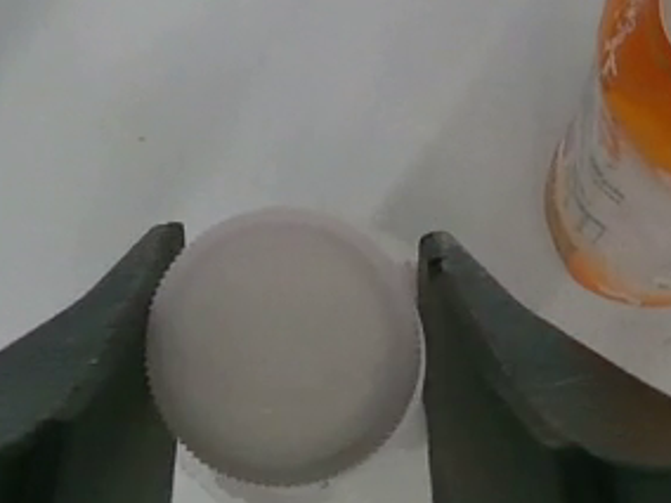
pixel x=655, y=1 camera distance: 16cm
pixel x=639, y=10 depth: 16cm
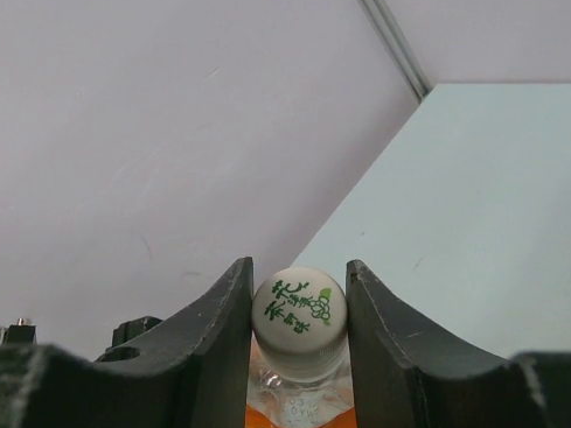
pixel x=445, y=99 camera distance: 88cm
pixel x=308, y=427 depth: 15cm
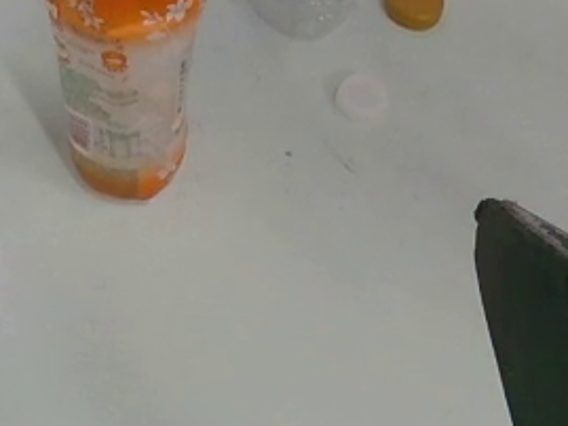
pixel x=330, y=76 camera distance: 54cm
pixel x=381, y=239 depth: 49cm
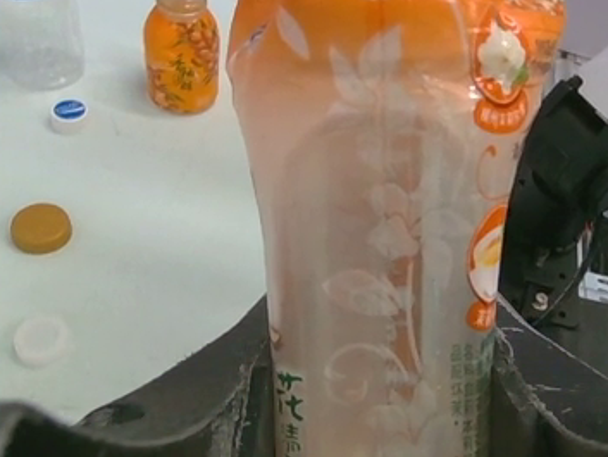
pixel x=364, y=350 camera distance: 9cm
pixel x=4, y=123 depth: 59cm
